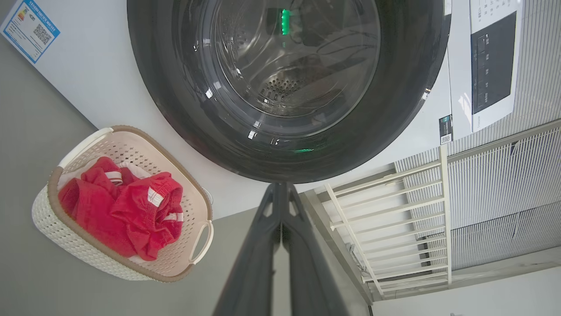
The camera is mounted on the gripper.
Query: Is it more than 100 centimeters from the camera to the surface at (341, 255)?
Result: Yep.
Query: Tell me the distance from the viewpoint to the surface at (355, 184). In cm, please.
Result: 180.7
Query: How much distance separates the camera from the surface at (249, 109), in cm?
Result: 46.2
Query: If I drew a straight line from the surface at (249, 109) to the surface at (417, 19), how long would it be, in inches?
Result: 12.8
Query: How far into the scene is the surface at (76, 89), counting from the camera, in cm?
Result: 42.2
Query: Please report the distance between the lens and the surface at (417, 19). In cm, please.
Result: 30.2
